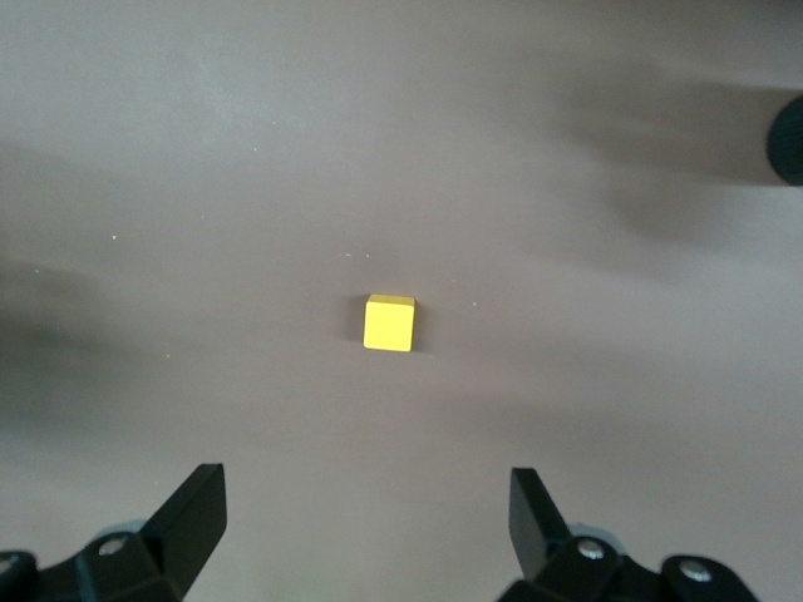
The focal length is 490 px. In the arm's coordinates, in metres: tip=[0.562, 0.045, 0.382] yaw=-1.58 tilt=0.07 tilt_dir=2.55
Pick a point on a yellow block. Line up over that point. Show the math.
Yellow block: at (389, 314)
Where the gripper would land: (403, 302)
Gap right in the picture ≈ -0.014 m
Gap up in the picture ≈ -0.010 m
Picture right, in the arm's axes = (cos(yaw), sin(yaw)) = (cos(-1.58), sin(-1.58)) = (-0.009, -1.000)
Picture up, in the arm's axes = (-sin(yaw), cos(yaw)) = (1.000, -0.009)
Move = gap right × picture right + gap up × picture up = -0.014 × (-0.009, -1.000) + (-0.010) × (1.000, -0.009) = (-0.010, 0.014) m
New position = tip + move = (0.562, 0.045) + (-0.010, 0.014) = (0.552, 0.059) m
Length of the move = √((-0.010)² + 0.014²) = 0.017 m
Lined up before the move (within 0.02 m)? 0.017 < 0.02, so yes
